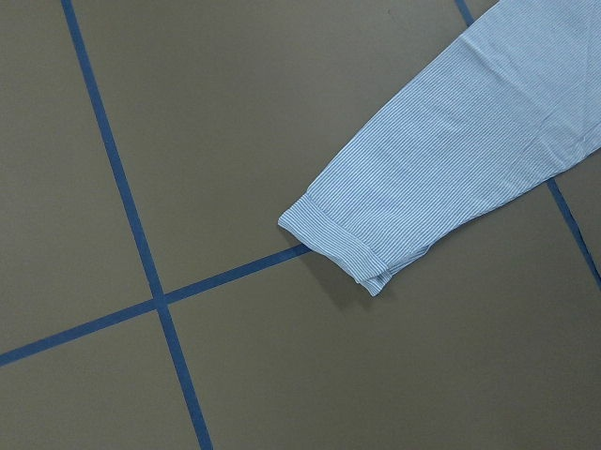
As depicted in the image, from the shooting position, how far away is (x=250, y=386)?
15.09 inches

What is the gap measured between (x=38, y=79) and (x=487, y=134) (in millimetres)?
452

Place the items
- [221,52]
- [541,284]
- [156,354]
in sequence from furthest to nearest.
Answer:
[221,52] > [541,284] > [156,354]

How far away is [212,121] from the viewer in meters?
0.431

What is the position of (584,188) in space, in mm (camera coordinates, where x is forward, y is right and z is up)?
(440, 287, 39)

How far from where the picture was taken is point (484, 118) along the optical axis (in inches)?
17.65

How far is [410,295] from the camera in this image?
408mm

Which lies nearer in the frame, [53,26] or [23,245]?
[23,245]

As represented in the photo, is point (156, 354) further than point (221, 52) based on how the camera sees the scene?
No

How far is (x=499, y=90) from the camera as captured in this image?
45.6 centimetres

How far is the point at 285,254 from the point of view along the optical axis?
40.9 cm

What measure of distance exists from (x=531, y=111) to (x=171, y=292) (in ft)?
1.327

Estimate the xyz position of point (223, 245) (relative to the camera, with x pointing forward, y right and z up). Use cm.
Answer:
(40.7, -7.2, -1.6)

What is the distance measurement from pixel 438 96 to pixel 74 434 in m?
0.463

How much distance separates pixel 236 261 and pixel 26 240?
0.191m

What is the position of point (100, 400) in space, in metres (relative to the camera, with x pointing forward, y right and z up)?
(0.373, -0.172, -0.149)

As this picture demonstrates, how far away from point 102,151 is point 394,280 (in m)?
0.304

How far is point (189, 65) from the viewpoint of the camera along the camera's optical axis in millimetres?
442

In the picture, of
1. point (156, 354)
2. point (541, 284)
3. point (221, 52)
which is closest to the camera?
point (156, 354)

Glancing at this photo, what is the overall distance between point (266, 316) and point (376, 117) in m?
0.224

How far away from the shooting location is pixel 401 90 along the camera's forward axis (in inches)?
17.65

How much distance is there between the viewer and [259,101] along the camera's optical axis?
43.8cm
